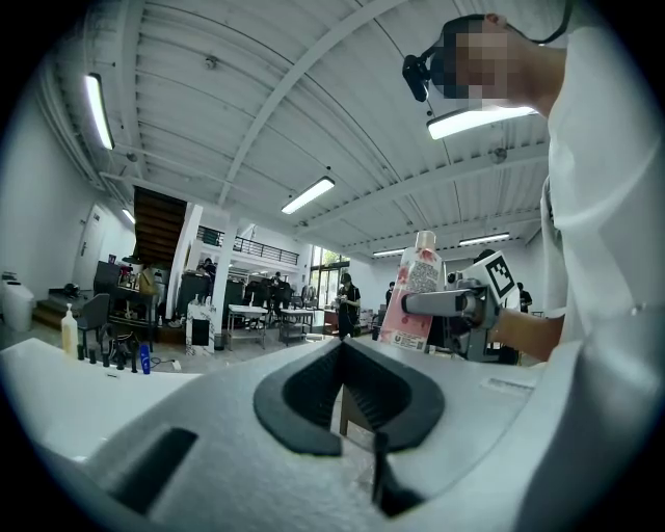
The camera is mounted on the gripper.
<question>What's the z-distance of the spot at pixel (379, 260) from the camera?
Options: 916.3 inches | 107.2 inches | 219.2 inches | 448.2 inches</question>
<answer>219.2 inches</answer>
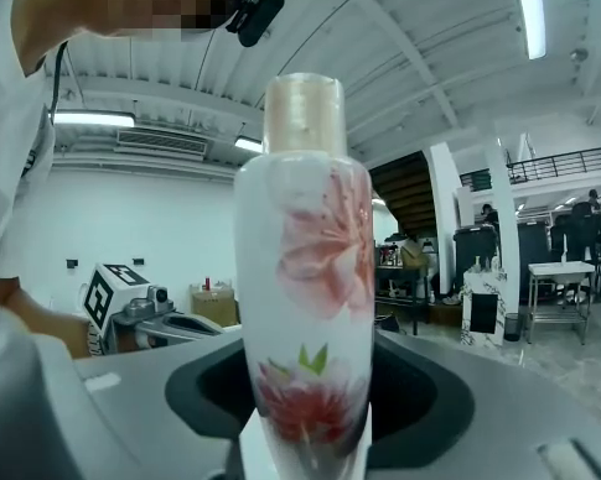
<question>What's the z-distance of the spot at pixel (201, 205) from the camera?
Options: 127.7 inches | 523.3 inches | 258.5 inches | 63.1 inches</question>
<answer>127.7 inches</answer>
